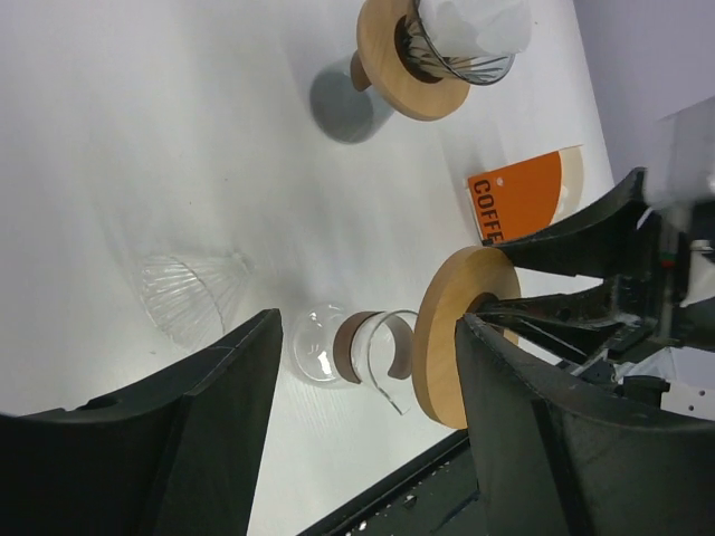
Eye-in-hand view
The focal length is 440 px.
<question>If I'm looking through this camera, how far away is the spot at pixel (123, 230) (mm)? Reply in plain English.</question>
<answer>Close to 367 millimetres.</answer>
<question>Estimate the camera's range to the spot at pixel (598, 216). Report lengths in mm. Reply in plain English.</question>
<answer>234 millimetres or so.</answer>
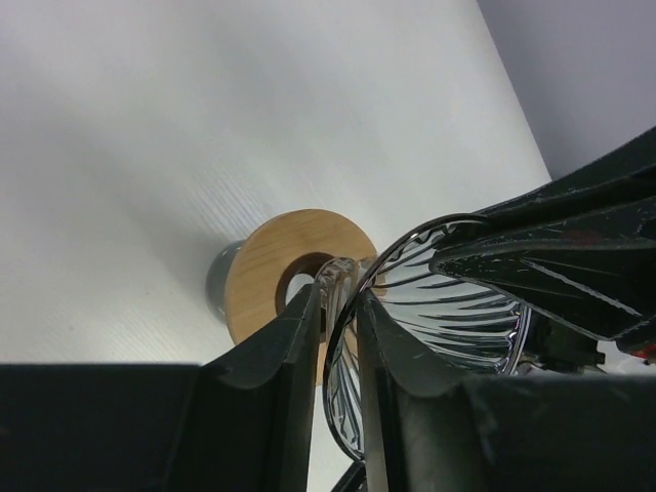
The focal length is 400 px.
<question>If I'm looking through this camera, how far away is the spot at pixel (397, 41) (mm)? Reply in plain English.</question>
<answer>Close to 491 millimetres.</answer>
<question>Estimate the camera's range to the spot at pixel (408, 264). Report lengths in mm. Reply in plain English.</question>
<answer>176 millimetres or so.</answer>
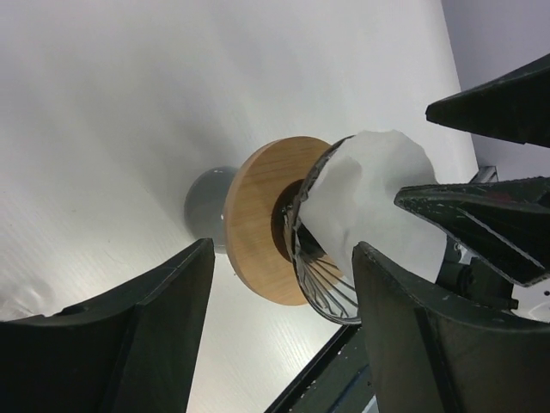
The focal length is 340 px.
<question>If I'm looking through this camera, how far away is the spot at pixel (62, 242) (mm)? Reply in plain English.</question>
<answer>Close to 272 millimetres.</answer>
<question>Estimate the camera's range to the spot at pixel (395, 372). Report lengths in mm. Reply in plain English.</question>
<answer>91 millimetres or so.</answer>
